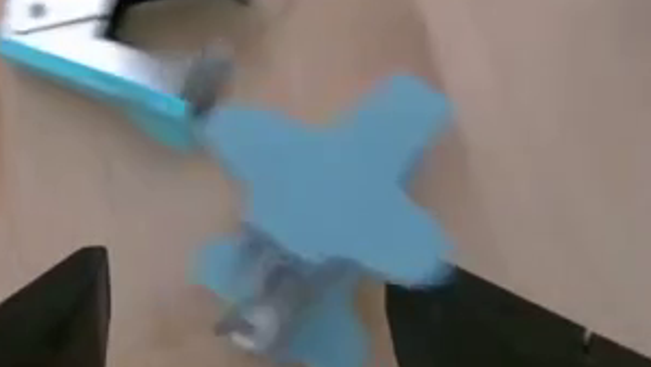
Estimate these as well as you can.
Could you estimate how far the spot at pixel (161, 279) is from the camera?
about 138 millimetres
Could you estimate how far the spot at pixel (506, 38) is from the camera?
about 150 millimetres
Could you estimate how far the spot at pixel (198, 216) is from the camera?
about 141 millimetres
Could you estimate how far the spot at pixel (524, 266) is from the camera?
about 140 millimetres
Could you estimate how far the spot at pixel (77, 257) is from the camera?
about 96 millimetres
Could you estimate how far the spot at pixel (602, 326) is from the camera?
about 138 millimetres
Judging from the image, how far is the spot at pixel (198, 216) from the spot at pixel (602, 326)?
about 77 millimetres
